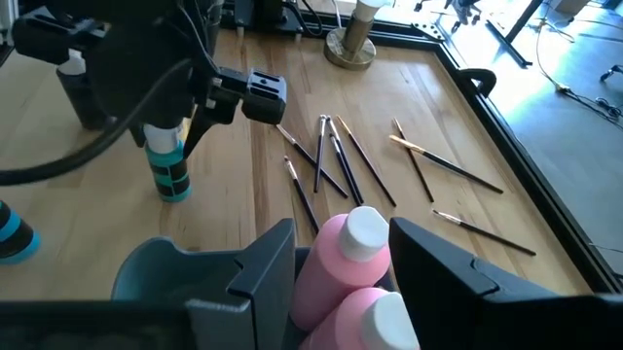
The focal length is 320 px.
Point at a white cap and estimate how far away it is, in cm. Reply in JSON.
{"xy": [364, 233], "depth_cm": 17.6}
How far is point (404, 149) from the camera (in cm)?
47.5
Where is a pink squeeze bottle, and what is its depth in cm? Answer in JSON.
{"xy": [348, 259], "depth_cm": 18.8}
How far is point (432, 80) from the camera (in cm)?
61.5
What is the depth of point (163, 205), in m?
0.34
